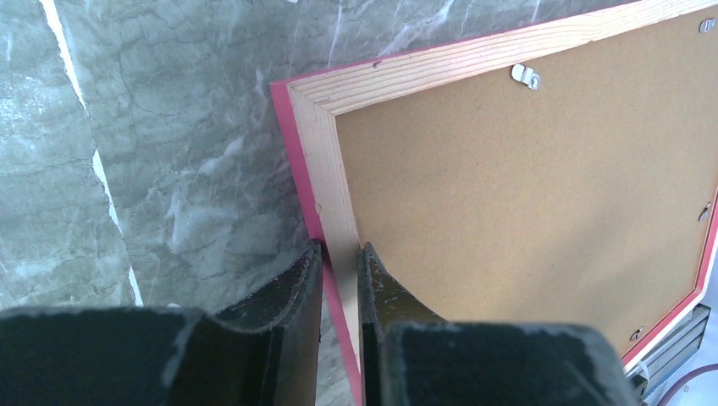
Which of the surface at <67, 300> and the surface at <385, 215> is at the front, depth-wise?
surface at <67, 300>
which one is more distant the surface at <450, 176> or the surface at <71, 284>
surface at <450, 176>
So how far away from us is the surface at <56, 108> in this picture? (in cm) Number only.
10.3
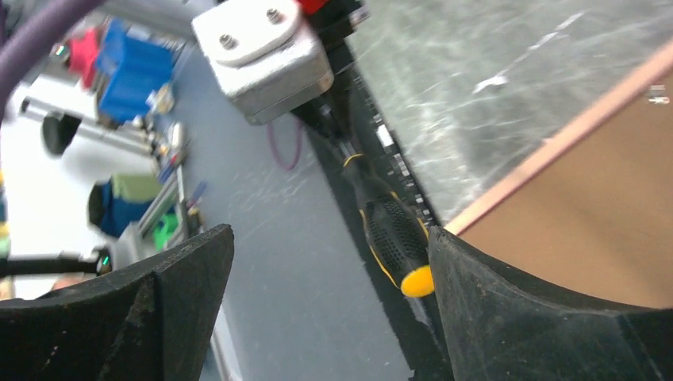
Which of the surface at <74, 363> and the surface at <317, 289> is at the front, depth-wise?
surface at <74, 363>
which one is more distant the surface at <178, 77> or the surface at <544, 164>
surface at <178, 77>
So how far away from us is the surface at <541, 332> in this picture? (in cm) Number only.
6.3
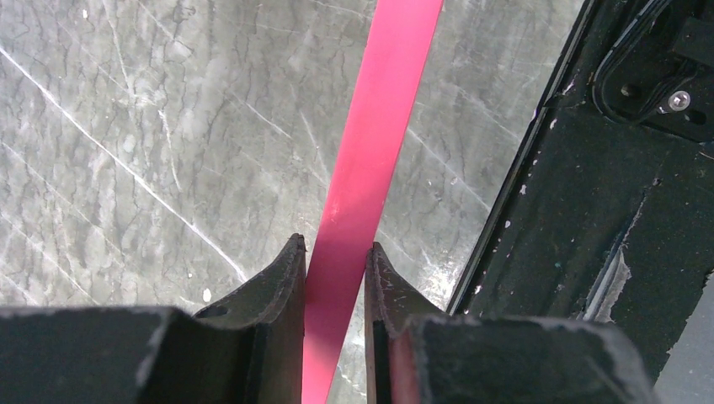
So how far away from us is the surface at <651, 132> in this picture? (in cm) Number only.
19.0
